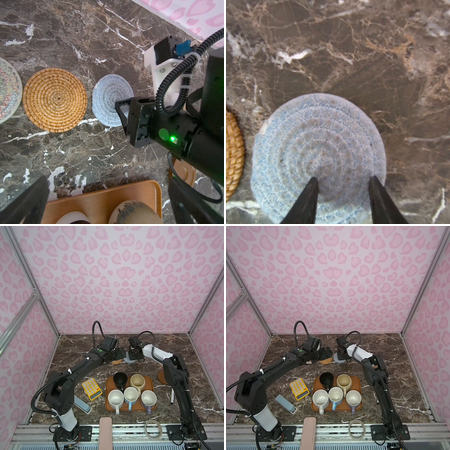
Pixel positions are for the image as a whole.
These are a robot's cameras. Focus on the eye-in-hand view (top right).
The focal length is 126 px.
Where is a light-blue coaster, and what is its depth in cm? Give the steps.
Position in the image: (318, 147)
Edges: (251, 157), (386, 159)
Size in pixels = sqrt((386 - 251)^2 + (159 - 157)^2) = 135 px
Physical size ≈ 10.4 cm
Distance from the camera = focal length * physical size / size in pixels = 126 * 10.4 / 135 = 9.7 cm
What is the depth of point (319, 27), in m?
0.099
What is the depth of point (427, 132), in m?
0.099
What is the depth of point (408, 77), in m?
0.098
